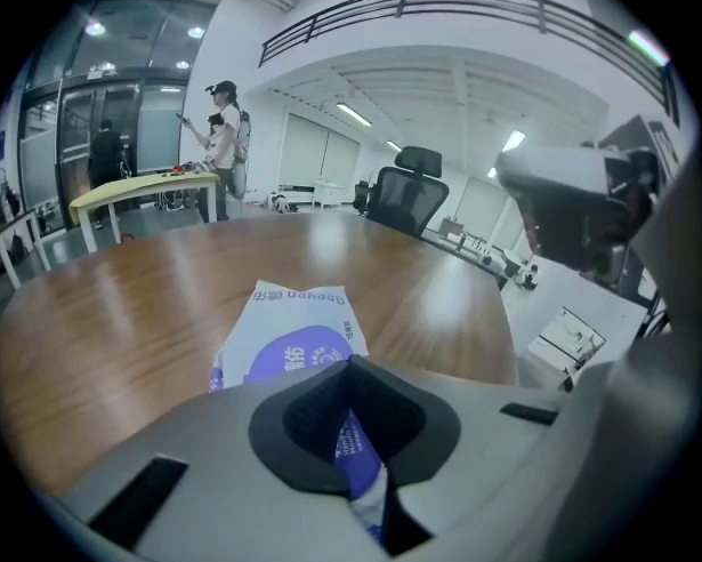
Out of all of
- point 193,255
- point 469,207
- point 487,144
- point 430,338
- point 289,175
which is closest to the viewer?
point 430,338

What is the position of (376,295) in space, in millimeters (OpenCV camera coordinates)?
(35, 20, 237)

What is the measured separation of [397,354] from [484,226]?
22.090ft

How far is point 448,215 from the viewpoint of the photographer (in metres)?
5.37

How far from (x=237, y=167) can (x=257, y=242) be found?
5.498 ft

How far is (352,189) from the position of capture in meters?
6.06

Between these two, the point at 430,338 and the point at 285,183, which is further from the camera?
the point at 285,183

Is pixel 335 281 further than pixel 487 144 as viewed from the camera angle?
No

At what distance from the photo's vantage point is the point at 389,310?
8.51 inches

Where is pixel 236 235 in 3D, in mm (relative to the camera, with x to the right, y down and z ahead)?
(-224, -88, 295)

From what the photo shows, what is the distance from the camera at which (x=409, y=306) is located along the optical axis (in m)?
0.23

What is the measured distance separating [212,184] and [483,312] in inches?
61.33

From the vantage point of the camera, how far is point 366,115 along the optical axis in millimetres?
3094

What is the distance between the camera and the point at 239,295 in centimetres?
17.7

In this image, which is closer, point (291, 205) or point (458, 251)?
point (458, 251)

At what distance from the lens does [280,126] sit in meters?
3.01

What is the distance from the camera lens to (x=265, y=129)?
9.242 feet

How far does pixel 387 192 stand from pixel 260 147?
148.73 inches

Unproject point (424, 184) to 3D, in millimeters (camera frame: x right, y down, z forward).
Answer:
(480, -629, 990)

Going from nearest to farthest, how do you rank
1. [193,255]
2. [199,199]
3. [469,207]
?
1. [193,255]
2. [199,199]
3. [469,207]

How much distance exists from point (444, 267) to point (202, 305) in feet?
1.51

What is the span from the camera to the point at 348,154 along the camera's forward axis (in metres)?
5.12

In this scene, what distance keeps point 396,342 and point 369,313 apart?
47mm
